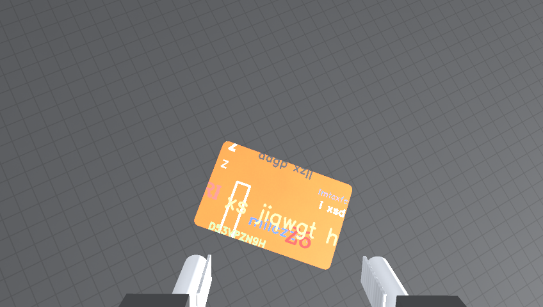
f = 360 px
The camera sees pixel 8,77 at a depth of 21 centimetres.
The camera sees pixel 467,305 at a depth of 22 centimetres.
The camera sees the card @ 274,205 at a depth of 22 centimetres.
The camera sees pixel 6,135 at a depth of 21 centimetres.
